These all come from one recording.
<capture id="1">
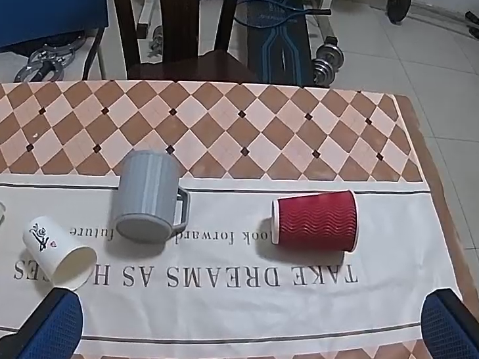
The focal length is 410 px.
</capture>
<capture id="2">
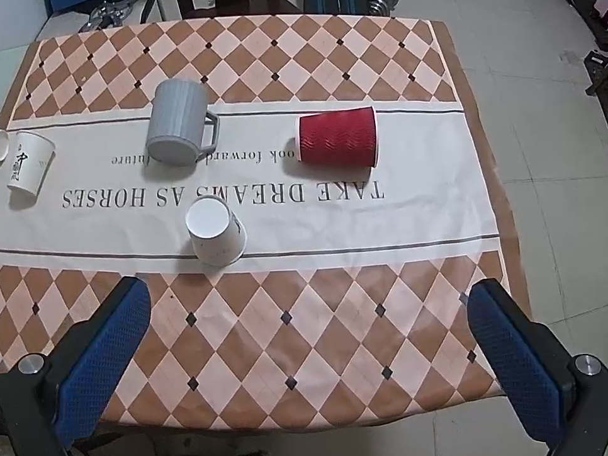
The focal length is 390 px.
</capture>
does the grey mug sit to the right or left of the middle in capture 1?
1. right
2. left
2
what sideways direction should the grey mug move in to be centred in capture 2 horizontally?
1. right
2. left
1
